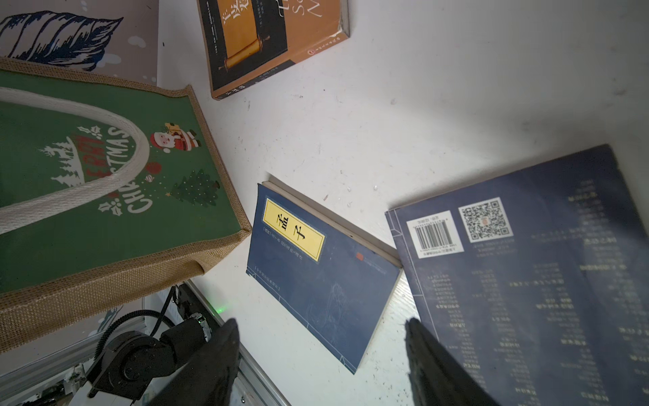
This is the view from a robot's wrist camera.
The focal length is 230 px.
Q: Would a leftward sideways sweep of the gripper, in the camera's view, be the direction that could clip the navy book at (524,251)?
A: no
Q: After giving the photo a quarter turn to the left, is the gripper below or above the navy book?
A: below
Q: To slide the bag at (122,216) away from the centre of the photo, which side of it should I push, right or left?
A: right
